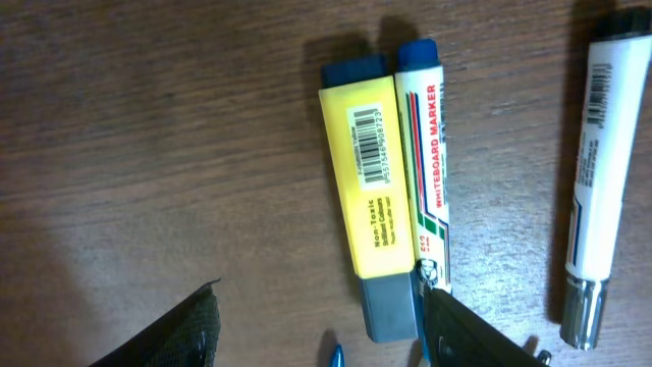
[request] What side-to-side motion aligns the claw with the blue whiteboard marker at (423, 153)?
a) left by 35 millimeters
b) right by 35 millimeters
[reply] b) right by 35 millimeters
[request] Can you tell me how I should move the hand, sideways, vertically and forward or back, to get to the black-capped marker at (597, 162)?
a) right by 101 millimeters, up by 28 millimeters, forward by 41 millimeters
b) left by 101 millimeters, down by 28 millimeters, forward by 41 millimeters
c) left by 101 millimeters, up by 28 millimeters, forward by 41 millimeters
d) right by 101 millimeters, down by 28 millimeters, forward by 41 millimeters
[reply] a) right by 101 millimeters, up by 28 millimeters, forward by 41 millimeters
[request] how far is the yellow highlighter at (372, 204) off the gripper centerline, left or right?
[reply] right by 18 millimeters
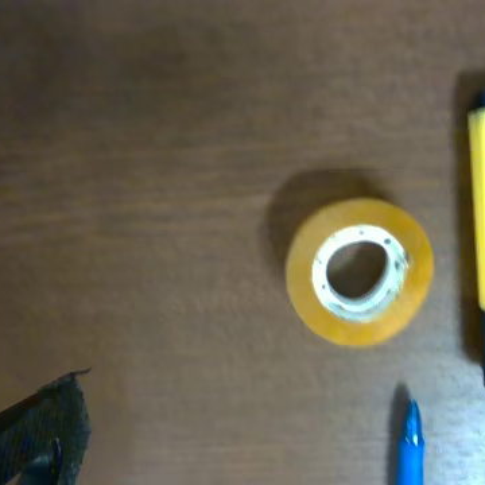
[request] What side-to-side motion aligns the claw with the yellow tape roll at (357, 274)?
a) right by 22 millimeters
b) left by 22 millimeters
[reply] a) right by 22 millimeters
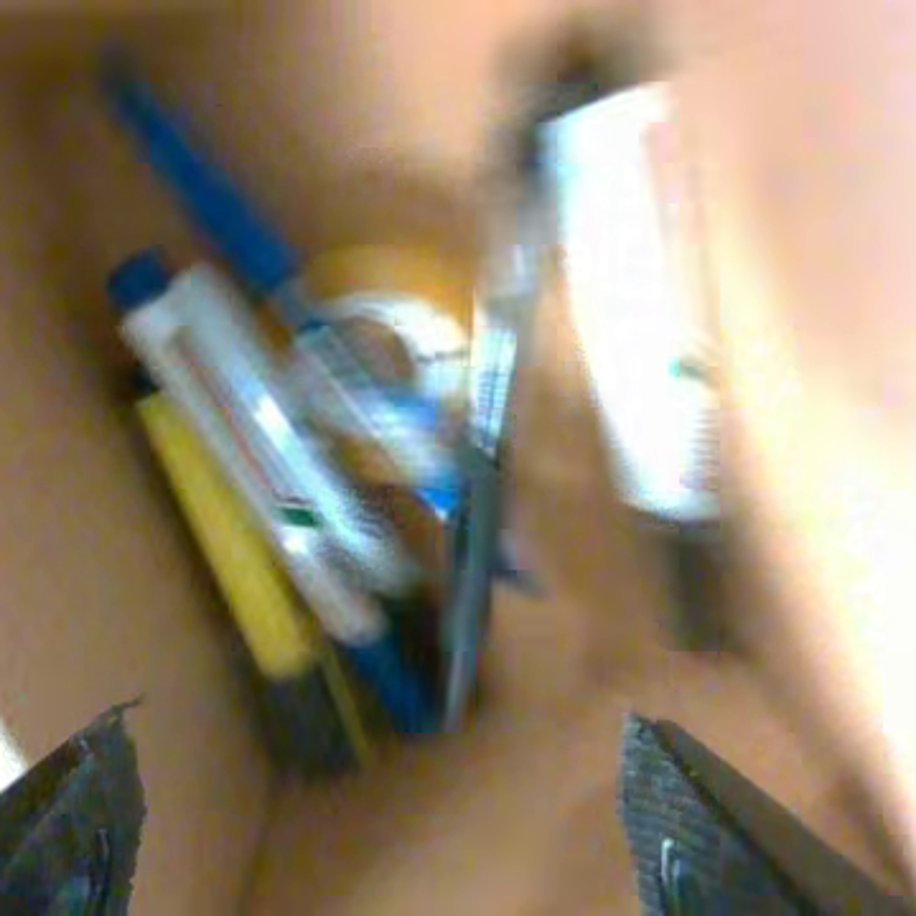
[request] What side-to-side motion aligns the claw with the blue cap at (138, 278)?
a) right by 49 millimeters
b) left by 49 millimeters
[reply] b) left by 49 millimeters
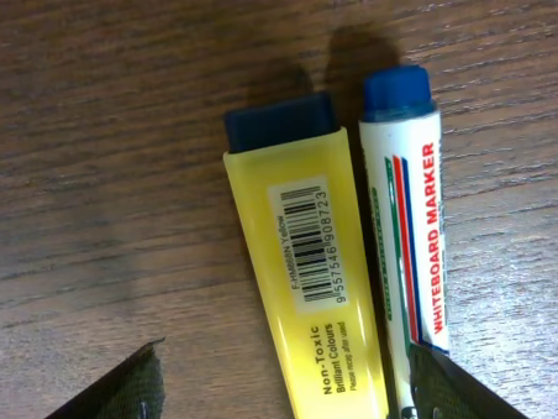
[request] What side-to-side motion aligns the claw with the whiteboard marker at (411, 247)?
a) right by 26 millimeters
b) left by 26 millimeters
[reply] a) right by 26 millimeters
